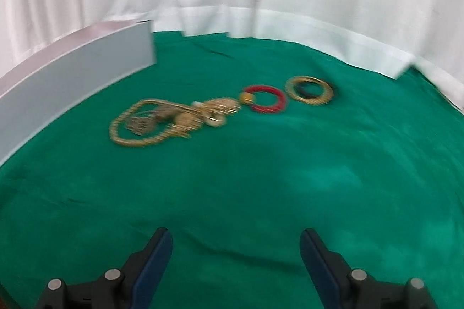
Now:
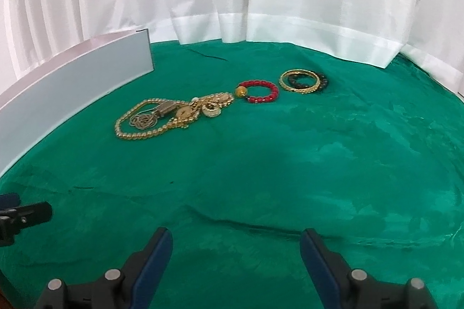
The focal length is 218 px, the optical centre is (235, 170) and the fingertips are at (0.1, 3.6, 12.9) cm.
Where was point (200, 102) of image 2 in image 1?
[202, 107]
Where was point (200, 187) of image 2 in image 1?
[200, 209]
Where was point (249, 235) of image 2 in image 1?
[247, 265]
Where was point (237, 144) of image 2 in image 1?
[239, 162]
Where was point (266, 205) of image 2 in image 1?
[266, 233]
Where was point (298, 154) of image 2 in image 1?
[301, 177]
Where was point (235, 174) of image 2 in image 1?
[236, 197]
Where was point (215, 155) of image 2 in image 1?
[216, 173]
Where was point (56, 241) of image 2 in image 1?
[50, 256]
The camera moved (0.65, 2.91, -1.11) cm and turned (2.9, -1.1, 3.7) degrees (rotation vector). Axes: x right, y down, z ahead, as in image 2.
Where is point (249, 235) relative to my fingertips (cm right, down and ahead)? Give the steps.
In image 1: (247, 265)
Lens distortion: too large to triangulate
Depth by eye ~ 15.5 cm
Right of the camera ~ 1.0 cm
Down from the camera ~ 4.8 cm
From the fingertips = (right, down, depth) - fingertips = (1.0, 4.8, 15.5) - (0.1, 3.6, 12.9) = (0.9, 1.2, 2.6) cm
Between the fingers? no
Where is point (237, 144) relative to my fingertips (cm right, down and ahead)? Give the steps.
In image 1: (239, 162)
Lens distortion: small
With the camera's turn undone = (239, 162) rotated by (-2.9, 1.1, -3.7) degrees = (243, 173)
Disparity in y = 173 - 144 = 29 px
Pixels from centre = 173 - 170 = 3 px
Depth = (focal length * move down - pixels from centre * move ahead) / disparity = (218 * 2.91 - 3 * (-1.11)) / 29 = (634.38 - (-3.33)) / 29 = 637.71 / 29 = 22.0 cm
Right of the camera = (x - centre x) * depth / focal length = (237 - 235) * 22.0 / 218 = 0.2 cm
Down from the camera = (y - centre y) * depth / focal length = (144 - 170) * 22.0 / 218 = -2.6 cm
From the fingertips = (right, down, depth) - fingertips = (0.2, -2.6, 22.0) - (0.1, 3.6, 12.9) = (0.1, -6.2, 9.1) cm
Between the fingers? no
